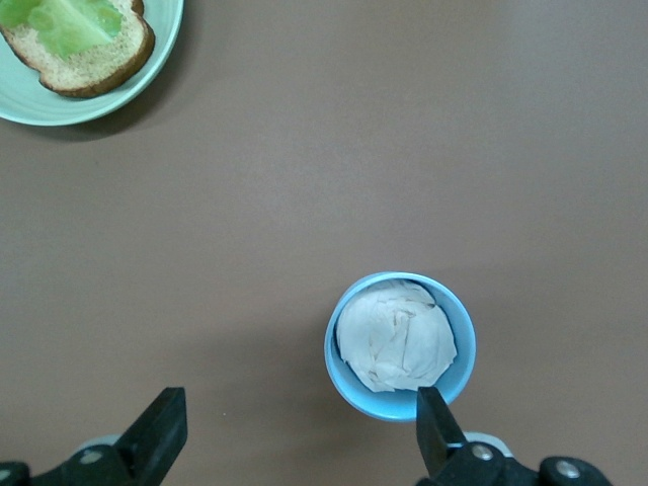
By how much should the gripper move forward to bring its tips level with the light-blue cup in cm? Just the number.
4.9
Sideways adjustment for the light-blue cup in cm? Just the number. Count left as positive.
-4.3
